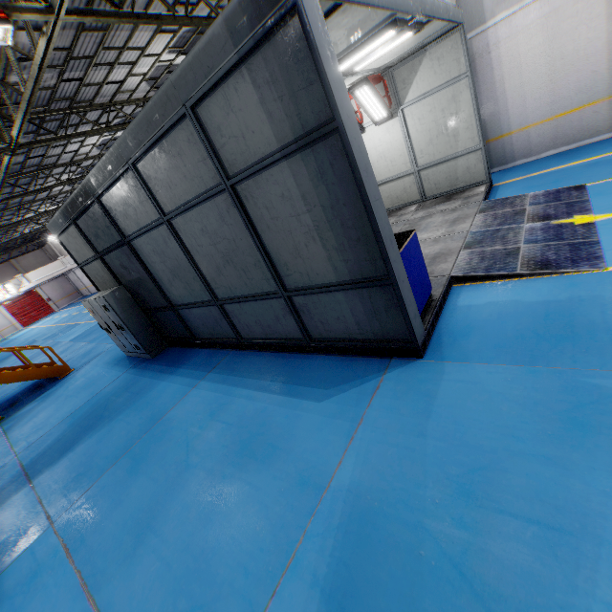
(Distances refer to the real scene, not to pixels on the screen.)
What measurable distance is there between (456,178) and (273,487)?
395 inches

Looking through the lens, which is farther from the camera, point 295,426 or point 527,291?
point 527,291

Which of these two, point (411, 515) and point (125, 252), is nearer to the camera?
point (411, 515)

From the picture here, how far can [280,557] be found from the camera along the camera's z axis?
2.84m

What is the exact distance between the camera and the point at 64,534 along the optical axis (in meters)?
4.30

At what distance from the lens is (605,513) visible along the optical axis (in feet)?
7.14

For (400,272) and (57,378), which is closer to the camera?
(400,272)

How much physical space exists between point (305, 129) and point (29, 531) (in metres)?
6.97

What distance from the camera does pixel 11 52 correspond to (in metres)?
8.66

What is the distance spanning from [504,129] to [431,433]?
1090 cm

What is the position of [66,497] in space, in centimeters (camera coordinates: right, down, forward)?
(-392, 314, 500)

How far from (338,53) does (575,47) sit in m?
7.70

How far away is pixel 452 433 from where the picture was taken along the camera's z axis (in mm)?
3166

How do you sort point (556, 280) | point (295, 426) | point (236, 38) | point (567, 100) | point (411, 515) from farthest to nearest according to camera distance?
point (567, 100)
point (556, 280)
point (295, 426)
point (236, 38)
point (411, 515)

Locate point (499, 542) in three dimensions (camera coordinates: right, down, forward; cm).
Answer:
(145, 177, 229)

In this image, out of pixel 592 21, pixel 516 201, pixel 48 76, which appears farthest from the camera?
pixel 48 76

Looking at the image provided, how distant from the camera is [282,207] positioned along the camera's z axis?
4148 mm

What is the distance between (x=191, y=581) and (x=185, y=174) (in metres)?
5.13

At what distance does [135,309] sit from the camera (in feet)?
28.7

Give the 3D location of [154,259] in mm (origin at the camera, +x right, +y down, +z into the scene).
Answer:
(-3405, -1042, 6875)

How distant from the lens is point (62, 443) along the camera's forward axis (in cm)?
676

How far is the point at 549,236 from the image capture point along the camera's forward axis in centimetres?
548

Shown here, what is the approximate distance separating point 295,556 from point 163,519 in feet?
6.43
